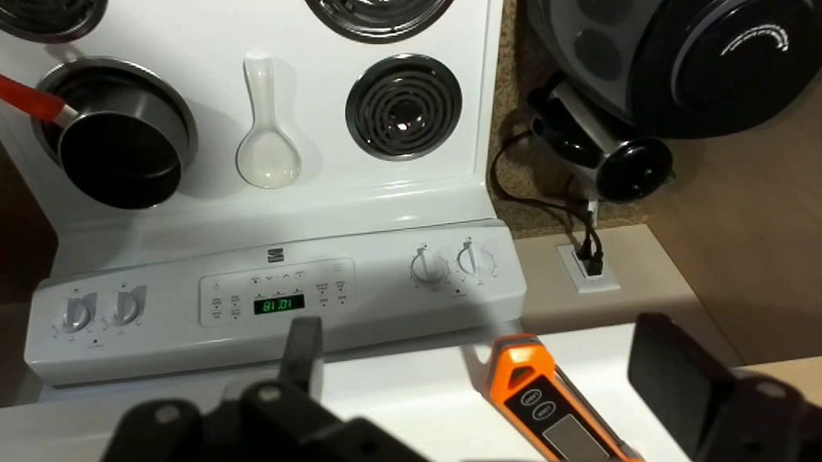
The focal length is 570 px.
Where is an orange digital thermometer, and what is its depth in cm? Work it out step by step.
Location: (536, 397)
Opposite edges: (529, 440), (581, 396)
Apparent span = √((581 - 529)² + (440 - 396)²) = 68 px
Physical span ≈ 3.9 cm
Depth = focal length × physical span / apparent span = 570 × 3.9 / 68 = 32.7 cm
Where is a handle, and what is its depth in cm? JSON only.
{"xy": [37, 103], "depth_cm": 72.3}
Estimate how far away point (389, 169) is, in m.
0.989
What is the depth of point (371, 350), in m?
0.907
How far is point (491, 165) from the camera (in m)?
1.052
